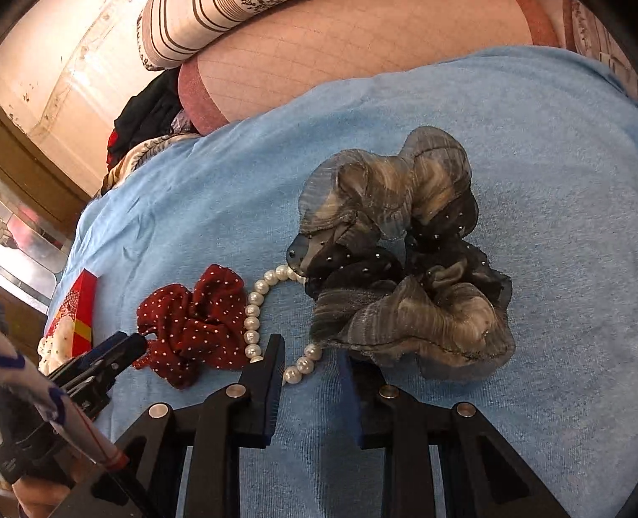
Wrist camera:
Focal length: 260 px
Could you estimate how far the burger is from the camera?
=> I'd need a view that shows the burger, and this one doesn't.
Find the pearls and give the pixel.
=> [253, 321]
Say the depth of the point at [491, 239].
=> 4.8 inches
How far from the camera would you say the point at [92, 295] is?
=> 11.0 inches
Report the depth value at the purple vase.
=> The camera can't see the purple vase from here.
